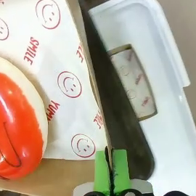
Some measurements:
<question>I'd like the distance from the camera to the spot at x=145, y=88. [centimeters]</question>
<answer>About 45.4 centimeters.</answer>
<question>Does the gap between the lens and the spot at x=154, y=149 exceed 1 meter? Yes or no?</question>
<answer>No.</answer>
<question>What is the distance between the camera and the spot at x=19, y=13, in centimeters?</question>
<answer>About 14.7 centimeters.</answer>
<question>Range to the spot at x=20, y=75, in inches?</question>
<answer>About 6.0 inches.</answer>
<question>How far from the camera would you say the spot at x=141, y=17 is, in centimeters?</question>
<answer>About 41.7 centimeters.</answer>
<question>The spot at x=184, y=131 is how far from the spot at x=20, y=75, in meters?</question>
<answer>About 0.385 meters.</answer>
